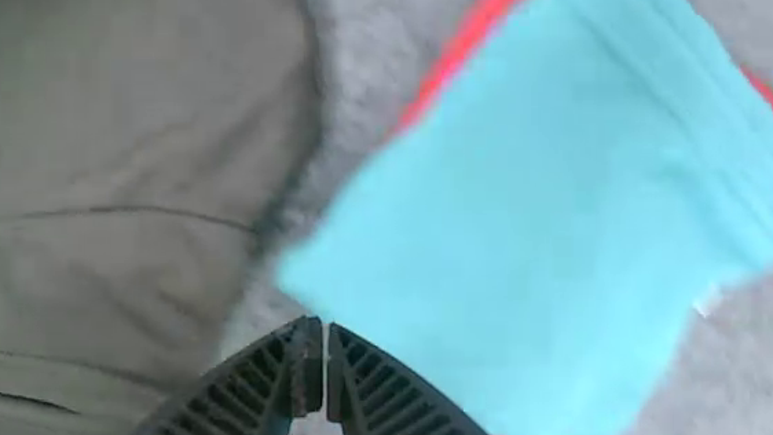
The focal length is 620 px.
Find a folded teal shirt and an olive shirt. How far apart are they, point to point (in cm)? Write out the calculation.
Folded teal shirt: at (561, 207), depth: about 22.3 cm
Olive shirt: at (77, 112), depth: about 23.2 cm
Difference across the image: about 18.1 cm
Depth difference = 23.2 - 22.3 = 0.9 cm
Straight-line distance = sqrt(difference across the image^2 + depth difference^2) = sqrt(18.1^2 + 0.9^2) = 18.1 cm
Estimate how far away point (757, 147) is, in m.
0.225
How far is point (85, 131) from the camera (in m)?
0.233
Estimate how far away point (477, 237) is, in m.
0.219
